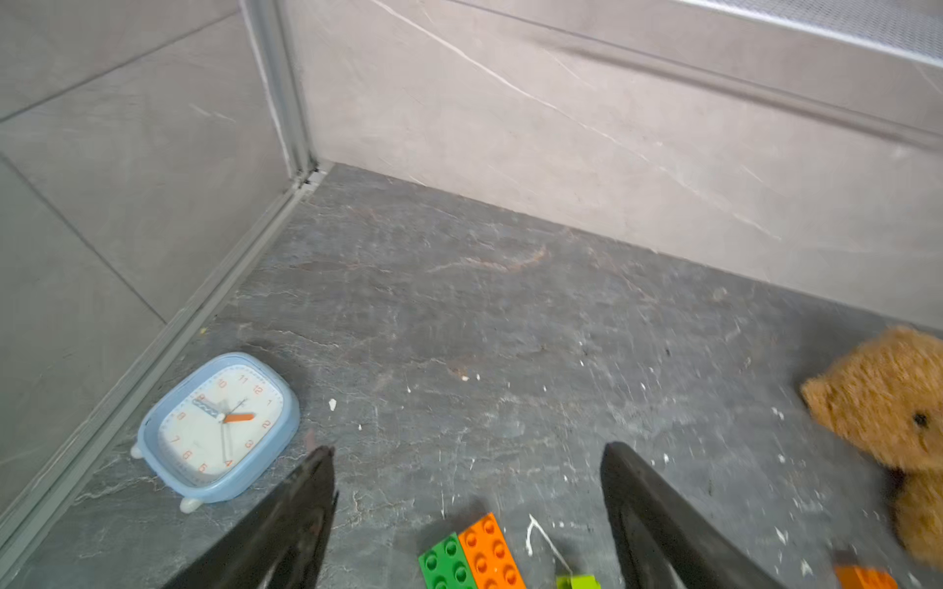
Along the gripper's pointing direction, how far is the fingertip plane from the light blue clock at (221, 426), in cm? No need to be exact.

12 centimetres.

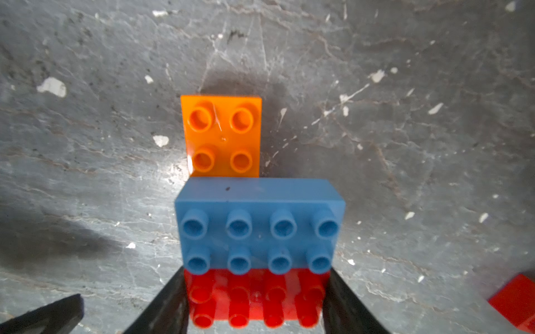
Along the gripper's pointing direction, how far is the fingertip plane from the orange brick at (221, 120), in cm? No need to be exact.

1 centimetre.

